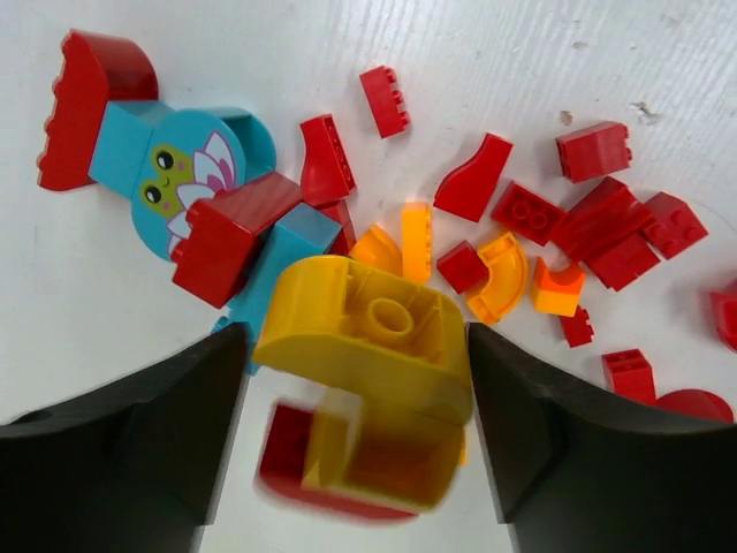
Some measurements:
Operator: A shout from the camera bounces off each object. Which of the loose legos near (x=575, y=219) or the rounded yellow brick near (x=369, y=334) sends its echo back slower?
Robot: the loose legos
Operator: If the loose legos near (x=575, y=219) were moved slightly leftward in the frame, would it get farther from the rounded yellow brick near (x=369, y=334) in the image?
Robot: no
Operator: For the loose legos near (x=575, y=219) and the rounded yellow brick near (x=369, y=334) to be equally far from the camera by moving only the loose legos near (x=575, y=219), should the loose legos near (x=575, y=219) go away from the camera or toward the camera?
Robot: toward the camera
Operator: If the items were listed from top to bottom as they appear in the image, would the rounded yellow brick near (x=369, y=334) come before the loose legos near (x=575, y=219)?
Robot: no
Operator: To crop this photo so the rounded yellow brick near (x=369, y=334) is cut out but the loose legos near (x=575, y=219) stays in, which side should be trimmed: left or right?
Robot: left
